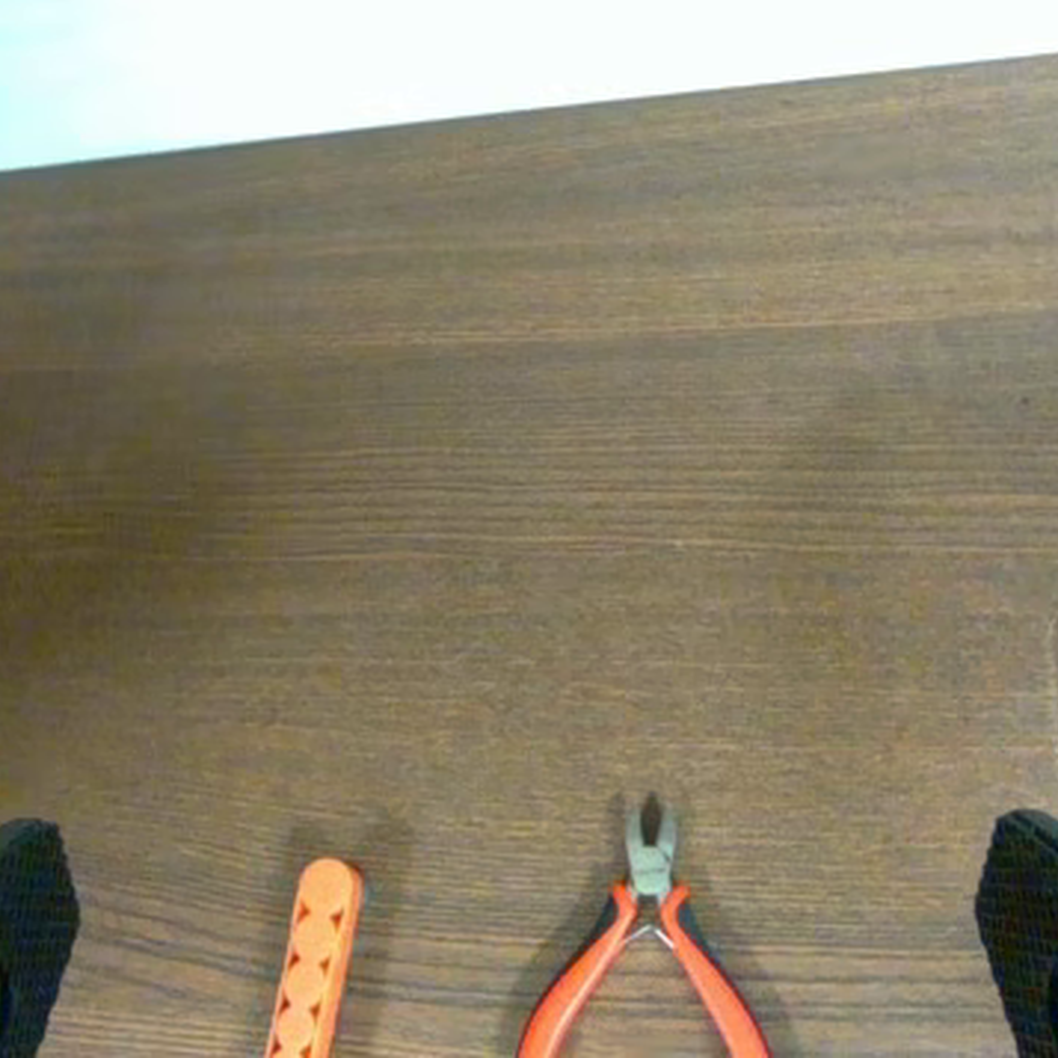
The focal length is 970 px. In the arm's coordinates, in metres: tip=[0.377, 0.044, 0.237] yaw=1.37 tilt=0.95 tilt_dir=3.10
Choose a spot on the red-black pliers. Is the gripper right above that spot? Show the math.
Red-black pliers: at (653, 890)
Spot straight below the gripper: (689, 974)
Offset right in the image: about -0.010 m
Offset up in the image: about 0.025 m
Image right, in the arm's axes = (cos(yaw), sin(yaw)) = (cos(1.37), sin(1.37)) = (0.199, 0.980)
Image up, in the arm's axes = (-sin(yaw), cos(yaw)) = (-0.980, 0.199)
Move = offset right * image right + offset up * image up = -0.010 * (0.199, 0.980) + 0.025 * (-0.980, 0.199) = (-0.026, -0.005) m
Goal = tip + move = (0.377, 0.044) + (-0.026, -0.005) = (0.351, 0.039) m
Length of the move = sqrt((-0.026)^2 + (-0.005)^2) = 0.026 m
Lined up (within 0.02 m)? 0.026 >= 0.02, so no
